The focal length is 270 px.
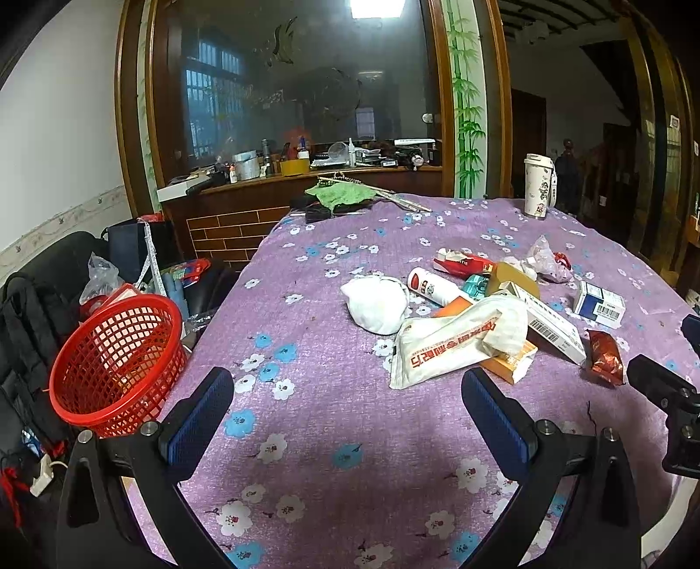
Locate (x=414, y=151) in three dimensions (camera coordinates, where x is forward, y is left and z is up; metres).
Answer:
(0.846, -0.236, 0.500)

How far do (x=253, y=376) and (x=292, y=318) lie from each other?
0.091 metres

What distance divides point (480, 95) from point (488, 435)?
1.243 m

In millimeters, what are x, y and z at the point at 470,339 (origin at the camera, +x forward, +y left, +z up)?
(194, -96, -38)

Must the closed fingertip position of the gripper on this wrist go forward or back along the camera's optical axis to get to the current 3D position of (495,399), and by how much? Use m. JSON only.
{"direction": "back", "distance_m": 0.051}

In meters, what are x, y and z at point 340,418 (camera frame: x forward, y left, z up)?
(0.189, 0.006, -0.097)

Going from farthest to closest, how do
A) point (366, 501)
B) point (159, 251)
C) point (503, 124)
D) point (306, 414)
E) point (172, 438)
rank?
point (159, 251)
point (503, 124)
point (306, 414)
point (366, 501)
point (172, 438)

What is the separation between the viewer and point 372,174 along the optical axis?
0.879 metres

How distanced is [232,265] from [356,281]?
0.979 m

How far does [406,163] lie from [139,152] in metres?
1.332

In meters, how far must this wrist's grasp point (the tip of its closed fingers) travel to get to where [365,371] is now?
0.105

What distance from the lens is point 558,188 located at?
87.08 inches

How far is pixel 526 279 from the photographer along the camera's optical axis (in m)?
0.278

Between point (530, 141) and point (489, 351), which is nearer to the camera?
point (489, 351)

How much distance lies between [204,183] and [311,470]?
1.110 metres

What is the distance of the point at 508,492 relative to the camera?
0.384 feet

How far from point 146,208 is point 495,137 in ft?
5.585

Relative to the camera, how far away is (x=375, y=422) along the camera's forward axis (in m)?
0.185

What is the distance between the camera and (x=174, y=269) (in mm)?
961

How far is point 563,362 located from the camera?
0.665 feet

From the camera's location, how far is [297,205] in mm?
678

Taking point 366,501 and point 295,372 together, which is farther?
point 295,372

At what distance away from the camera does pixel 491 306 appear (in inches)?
7.27

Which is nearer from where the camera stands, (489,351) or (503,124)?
(489,351)

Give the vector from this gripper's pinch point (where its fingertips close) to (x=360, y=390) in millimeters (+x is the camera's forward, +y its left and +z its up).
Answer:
(81, -10, -46)

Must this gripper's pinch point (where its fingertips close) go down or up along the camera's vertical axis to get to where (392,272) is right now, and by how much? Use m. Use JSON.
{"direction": "up", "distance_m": 0.061}

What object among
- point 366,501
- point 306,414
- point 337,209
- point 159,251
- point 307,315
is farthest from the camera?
point 159,251
